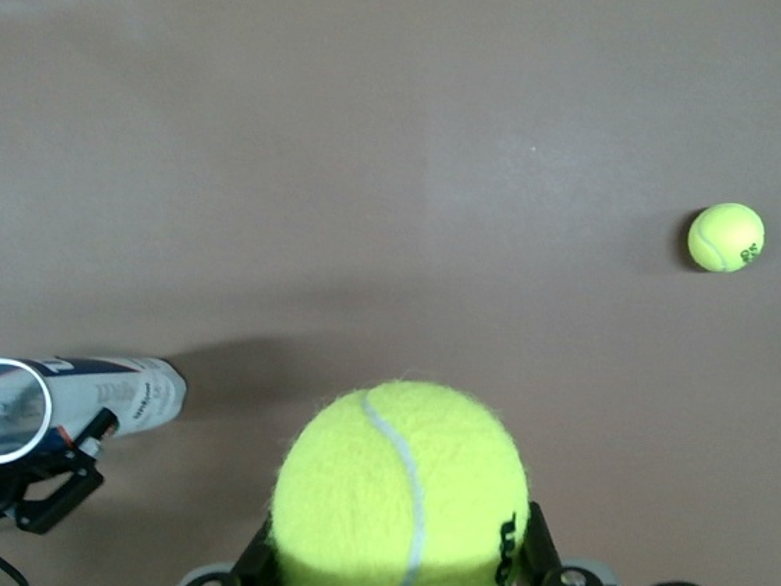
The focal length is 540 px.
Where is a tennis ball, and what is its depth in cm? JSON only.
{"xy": [400, 501], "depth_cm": 12.3}
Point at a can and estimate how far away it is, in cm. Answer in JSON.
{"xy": [46, 400], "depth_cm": 37.7}
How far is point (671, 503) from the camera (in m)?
0.625
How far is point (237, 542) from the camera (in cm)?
63.1
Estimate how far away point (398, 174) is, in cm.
55.3
